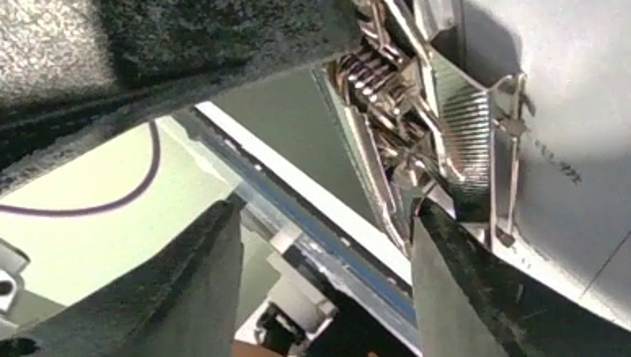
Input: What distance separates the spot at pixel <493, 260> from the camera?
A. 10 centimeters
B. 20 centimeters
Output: A.
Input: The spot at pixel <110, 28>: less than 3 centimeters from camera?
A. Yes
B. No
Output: B.
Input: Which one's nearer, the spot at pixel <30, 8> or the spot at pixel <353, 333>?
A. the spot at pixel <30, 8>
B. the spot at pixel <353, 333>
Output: A.
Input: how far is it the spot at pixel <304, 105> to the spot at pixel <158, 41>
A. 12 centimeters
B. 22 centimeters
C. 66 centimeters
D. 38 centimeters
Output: A.
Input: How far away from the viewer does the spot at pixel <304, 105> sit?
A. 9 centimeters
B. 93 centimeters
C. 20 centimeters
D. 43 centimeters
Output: C.
